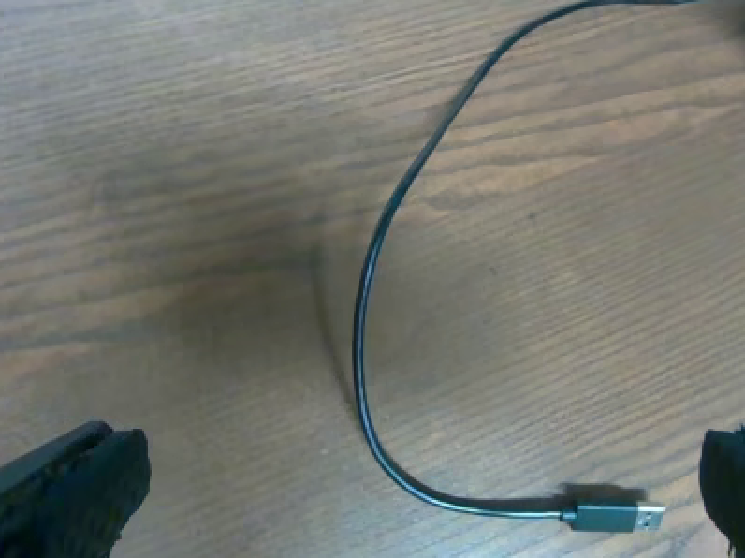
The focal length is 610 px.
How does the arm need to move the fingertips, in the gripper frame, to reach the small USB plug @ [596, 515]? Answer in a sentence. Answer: The small USB plug @ [596, 515] is 73 mm to the right, 149 mm down and 113 mm forward.
